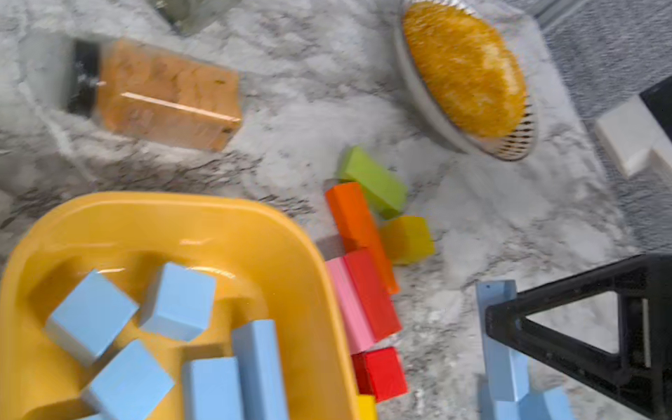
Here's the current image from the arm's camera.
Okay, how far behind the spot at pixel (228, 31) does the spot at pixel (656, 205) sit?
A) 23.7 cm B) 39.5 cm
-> B) 39.5 cm
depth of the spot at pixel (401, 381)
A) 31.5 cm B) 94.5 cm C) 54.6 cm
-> A) 31.5 cm
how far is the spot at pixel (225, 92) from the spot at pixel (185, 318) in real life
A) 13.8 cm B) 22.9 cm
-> A) 13.8 cm
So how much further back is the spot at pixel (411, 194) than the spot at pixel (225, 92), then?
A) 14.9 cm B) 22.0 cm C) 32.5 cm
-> A) 14.9 cm
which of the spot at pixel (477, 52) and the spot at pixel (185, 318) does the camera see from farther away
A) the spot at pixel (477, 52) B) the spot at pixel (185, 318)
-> A) the spot at pixel (477, 52)
